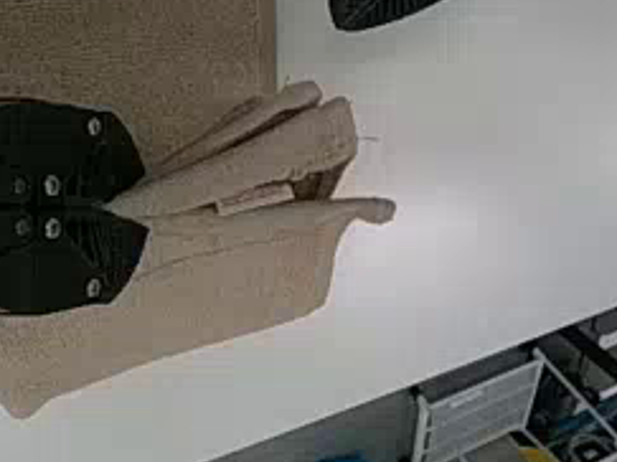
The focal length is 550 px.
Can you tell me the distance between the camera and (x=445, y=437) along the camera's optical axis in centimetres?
203.2

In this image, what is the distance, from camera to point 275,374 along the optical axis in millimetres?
414

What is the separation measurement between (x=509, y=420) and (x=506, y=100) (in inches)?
81.90

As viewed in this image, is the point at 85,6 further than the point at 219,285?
No

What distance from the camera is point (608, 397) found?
2431mm

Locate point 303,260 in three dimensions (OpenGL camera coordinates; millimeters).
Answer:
(-3, -18, -342)

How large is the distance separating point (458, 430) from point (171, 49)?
205.4 centimetres

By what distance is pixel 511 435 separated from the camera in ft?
7.418

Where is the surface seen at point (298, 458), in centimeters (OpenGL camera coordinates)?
(-3.1, -76.0, -188.6)

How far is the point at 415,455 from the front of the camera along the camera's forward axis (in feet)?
6.633

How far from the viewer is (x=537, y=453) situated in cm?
219.1

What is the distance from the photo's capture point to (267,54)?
0.290 meters

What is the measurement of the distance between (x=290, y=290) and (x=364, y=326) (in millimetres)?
101

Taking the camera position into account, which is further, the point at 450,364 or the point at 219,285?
the point at 450,364

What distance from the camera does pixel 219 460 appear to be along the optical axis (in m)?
1.731

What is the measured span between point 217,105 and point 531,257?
1.045 ft

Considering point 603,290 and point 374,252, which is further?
point 603,290
